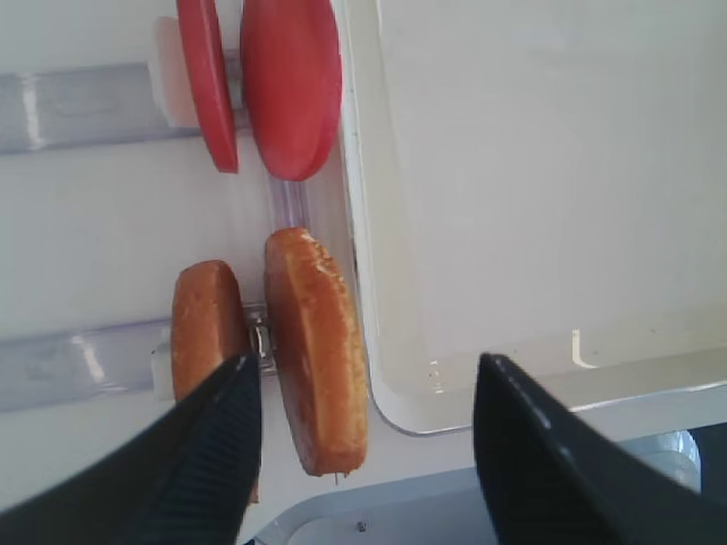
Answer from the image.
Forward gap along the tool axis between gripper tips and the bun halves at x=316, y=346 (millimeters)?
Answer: Estimated 51mm.
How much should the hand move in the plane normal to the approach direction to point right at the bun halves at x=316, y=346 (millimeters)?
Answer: Move the gripper 16mm to the left and 24mm down.
